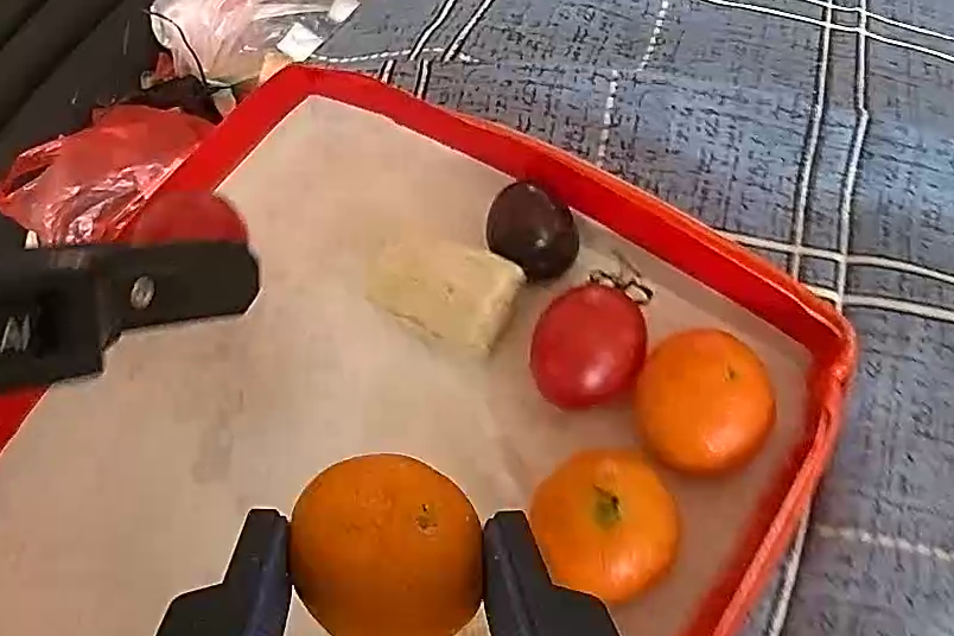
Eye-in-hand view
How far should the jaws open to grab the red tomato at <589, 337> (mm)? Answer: Approximately 31mm.
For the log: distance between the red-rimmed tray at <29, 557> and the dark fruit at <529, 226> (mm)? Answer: Approximately 185mm.
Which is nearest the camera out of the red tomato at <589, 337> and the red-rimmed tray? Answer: The red tomato.
